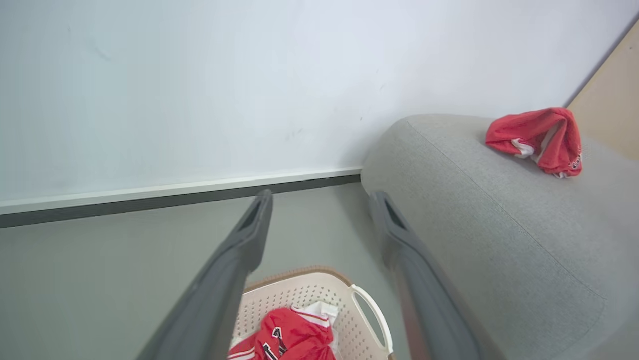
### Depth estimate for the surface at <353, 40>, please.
~0.514 meters.

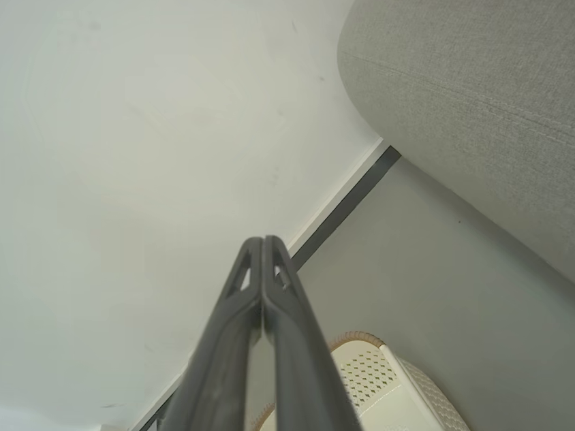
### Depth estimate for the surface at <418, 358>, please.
~0.498 meters.

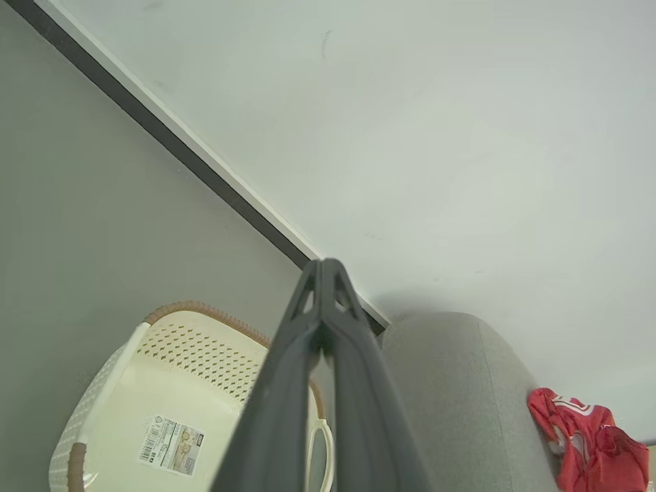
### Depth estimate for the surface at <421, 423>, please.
~0.570 meters.

